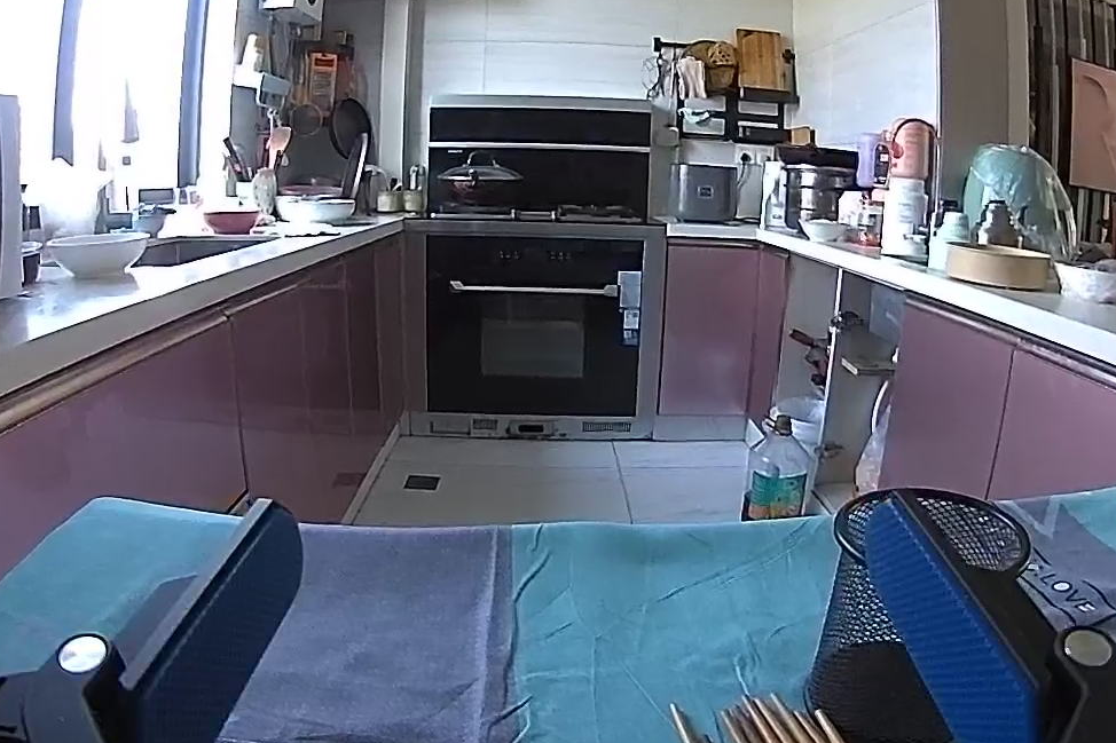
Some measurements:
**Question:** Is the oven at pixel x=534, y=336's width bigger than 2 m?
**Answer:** No

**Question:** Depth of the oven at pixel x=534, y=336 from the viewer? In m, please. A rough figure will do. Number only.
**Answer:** 2.4

